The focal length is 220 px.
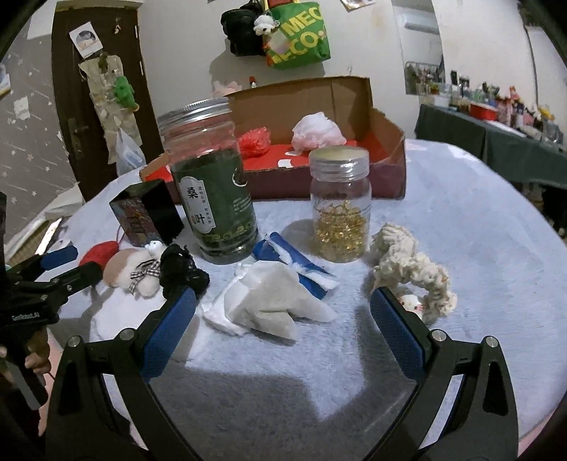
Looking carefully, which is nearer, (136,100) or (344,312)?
(344,312)

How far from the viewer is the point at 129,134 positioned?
1098mm

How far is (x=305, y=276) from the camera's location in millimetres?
131

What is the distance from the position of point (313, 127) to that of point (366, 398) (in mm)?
367

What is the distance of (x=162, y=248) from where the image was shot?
182mm

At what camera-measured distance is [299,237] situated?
19.0 centimetres

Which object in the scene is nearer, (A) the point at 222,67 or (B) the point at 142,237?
(B) the point at 142,237

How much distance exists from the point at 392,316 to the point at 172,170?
162 millimetres

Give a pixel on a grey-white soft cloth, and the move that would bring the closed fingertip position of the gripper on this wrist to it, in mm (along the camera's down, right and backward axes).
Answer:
(271, 306), offset (6, -7, 19)

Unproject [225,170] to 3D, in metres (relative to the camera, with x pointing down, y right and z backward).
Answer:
(-0.038, -0.038, -0.143)

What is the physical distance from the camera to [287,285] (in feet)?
0.387

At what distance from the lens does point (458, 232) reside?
5.99 inches

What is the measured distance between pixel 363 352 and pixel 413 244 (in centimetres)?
7.1

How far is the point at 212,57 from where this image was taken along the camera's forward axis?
1039 mm

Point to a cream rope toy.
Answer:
(407, 266)

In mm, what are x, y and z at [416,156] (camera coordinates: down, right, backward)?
(-121, 234, -314)

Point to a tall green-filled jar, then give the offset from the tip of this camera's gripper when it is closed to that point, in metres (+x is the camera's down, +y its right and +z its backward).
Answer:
(212, 191), offset (-0.060, -0.048, -0.015)

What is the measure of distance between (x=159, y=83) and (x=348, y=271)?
1.778 m

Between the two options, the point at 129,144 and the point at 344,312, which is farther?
the point at 129,144

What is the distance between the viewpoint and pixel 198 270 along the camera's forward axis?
0.147 m
